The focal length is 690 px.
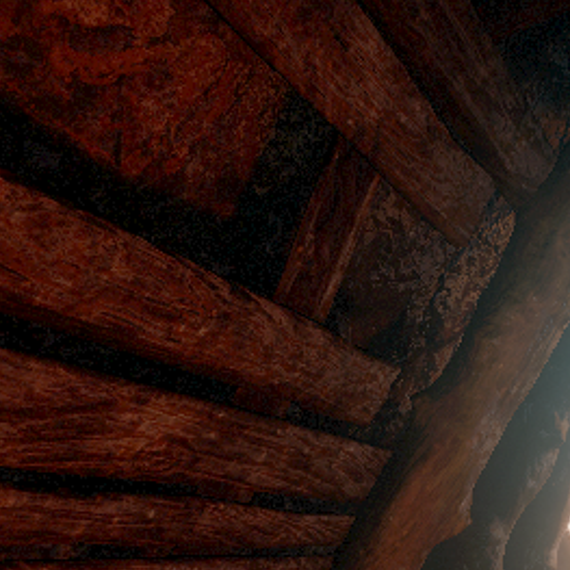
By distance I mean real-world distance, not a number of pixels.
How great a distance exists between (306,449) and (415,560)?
29.2 inches

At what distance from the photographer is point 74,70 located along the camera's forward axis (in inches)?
64.3

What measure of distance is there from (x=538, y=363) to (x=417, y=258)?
28.3 inches

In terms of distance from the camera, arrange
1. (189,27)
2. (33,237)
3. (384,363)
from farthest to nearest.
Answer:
(384,363) → (189,27) → (33,237)

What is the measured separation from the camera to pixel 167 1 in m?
1.67

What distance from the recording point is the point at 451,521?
253 centimetres

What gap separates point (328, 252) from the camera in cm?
204

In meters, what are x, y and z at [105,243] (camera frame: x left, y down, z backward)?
(0.35, -0.07, -1.43)

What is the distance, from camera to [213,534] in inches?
80.6

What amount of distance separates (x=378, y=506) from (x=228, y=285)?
1.27m

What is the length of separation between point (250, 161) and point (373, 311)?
1015 mm

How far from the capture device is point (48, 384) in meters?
1.47

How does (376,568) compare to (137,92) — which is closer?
(137,92)

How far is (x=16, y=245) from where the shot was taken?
131 cm

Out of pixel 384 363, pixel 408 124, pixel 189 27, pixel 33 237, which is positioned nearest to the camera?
pixel 33 237

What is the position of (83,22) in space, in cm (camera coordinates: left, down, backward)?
(42, -55, -161)

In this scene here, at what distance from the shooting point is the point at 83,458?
1.61 metres

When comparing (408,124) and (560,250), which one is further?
(560,250)

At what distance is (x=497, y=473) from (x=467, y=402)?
1.96 m

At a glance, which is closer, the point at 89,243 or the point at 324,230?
the point at 89,243

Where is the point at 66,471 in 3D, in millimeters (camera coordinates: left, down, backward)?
(487, 430, -1596)

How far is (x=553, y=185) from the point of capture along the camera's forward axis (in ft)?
8.40

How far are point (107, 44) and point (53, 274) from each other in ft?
1.91
